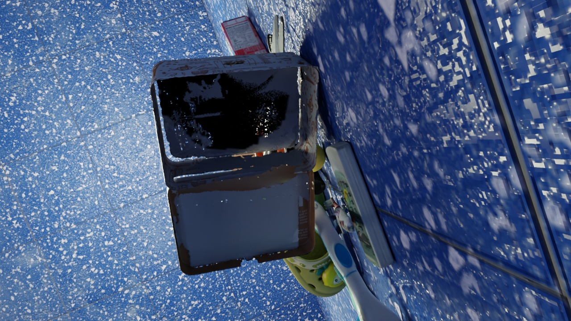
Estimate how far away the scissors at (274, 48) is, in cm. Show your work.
Opposite edges: (282, 17), (268, 154)
True size across the view ≈ 18.9 cm
Apparent size = √((282 - 268)² + (154 - 17)²) = 138 px
Focal length ≈ 410 px
Distance from the camera = focal length · true size / apparent size = 410 · 18.9 / 138 = 56.2 cm
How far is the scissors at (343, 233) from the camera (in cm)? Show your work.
Opposite edges: (331, 180), (357, 270)
True size across the view ≈ 14.4 cm
Apparent size = √((357 - 331)² + (270 - 180)²) = 94 px
Distance from the camera = focal length · true size / apparent size = 410 · 14.4 / 94 = 62.8 cm
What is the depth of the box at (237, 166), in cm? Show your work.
Opposite edges: (234, 55), (234, 266)
True size across the view ≈ 25.3 cm
Apparent size = 266 - 55 = 211 px
Distance from the camera = focal length · true size / apparent size = 410 · 25.3 / 211 = 49.2 cm
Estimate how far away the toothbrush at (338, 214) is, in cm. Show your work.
Opposite edges: (329, 199), (353, 232)
True size across the view ≈ 4.9 cm
Apparent size = √((353 - 329)² + (232 - 199)²) = 41 px
Distance from the camera = focal length · true size / apparent size = 410 · 4.9 / 41 = 49.0 cm
